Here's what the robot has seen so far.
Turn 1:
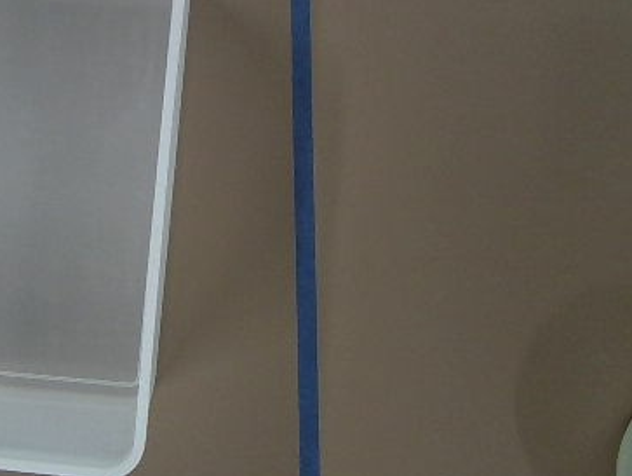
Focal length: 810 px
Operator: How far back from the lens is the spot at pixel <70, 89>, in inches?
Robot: Its depth is about 15.7 inches.
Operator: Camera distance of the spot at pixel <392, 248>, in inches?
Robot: Depth: 16.3 inches.
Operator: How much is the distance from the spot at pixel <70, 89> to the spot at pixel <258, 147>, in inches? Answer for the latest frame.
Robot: approx 3.9 inches
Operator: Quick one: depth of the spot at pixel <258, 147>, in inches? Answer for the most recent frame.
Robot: It's 16.1 inches away.
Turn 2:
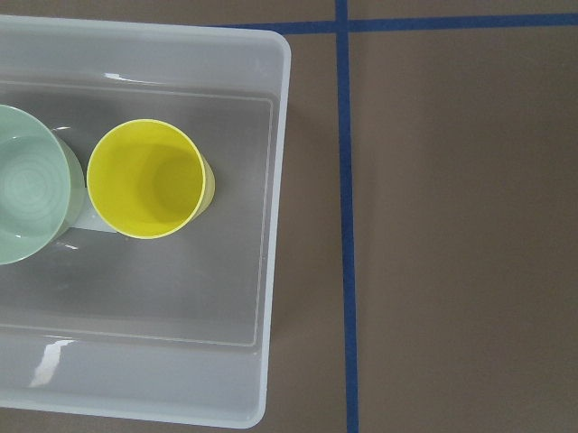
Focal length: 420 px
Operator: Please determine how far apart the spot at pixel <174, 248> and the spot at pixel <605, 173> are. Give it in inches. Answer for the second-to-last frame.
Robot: The distance is about 8.7 inches.
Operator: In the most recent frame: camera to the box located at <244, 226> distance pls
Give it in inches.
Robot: 13.8 inches or so.
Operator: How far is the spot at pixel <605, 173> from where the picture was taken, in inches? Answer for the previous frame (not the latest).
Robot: It's roughly 16.7 inches from the lens.
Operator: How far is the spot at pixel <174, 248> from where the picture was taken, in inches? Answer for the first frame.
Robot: Roughly 15.9 inches.
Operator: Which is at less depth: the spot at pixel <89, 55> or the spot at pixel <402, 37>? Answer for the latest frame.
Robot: The nearer one is the spot at pixel <89, 55>.
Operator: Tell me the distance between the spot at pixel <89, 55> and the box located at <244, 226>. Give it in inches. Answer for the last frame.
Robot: I get 6.7 inches.
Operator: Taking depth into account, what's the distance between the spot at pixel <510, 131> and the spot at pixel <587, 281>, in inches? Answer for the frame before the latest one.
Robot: It comes to 3.3 inches.
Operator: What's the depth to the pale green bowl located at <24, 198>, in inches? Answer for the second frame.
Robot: Roughly 13.9 inches from the viewpoint.
